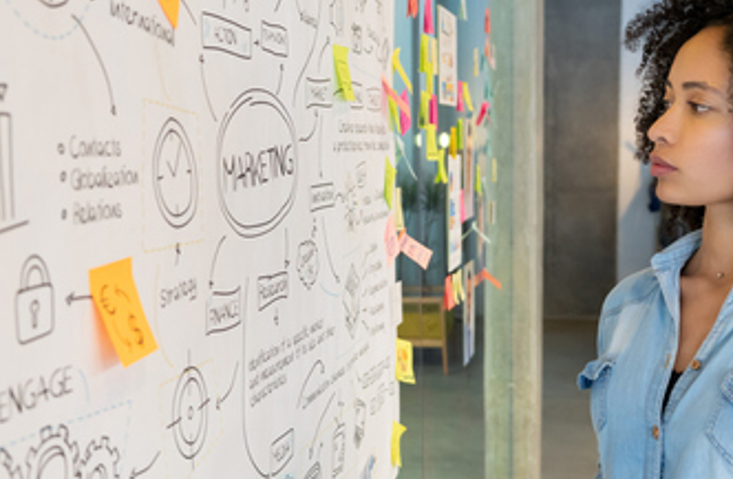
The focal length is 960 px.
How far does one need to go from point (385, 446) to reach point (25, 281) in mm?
1212

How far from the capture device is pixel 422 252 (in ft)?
7.15

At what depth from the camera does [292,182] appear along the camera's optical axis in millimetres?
1220

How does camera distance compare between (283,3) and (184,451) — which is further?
(283,3)

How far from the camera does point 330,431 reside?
55.3 inches

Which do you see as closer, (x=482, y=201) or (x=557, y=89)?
(x=482, y=201)

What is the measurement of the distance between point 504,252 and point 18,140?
353 cm

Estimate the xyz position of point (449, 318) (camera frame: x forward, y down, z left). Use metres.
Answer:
(2.66, 0.22, -0.24)

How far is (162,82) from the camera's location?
2.76 feet

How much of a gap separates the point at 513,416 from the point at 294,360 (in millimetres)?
3282

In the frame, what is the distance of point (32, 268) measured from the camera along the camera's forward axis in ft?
2.12

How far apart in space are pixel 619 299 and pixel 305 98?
62 centimetres

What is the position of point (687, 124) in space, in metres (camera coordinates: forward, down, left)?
(1.35, -0.17, -0.47)

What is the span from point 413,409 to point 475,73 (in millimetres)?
1524

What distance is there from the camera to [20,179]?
2.09ft

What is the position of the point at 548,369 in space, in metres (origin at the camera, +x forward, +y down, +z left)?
(7.80, 1.08, -1.52)

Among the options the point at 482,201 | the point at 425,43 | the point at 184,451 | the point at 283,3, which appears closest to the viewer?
the point at 184,451

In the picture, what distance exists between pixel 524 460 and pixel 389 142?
2873 mm

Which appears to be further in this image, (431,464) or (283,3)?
(431,464)

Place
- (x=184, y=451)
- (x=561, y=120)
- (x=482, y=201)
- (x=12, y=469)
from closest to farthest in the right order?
(x=12, y=469)
(x=184, y=451)
(x=482, y=201)
(x=561, y=120)

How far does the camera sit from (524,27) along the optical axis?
4124 millimetres

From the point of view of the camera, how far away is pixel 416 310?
84.8 inches

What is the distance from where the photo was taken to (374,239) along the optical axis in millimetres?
1690
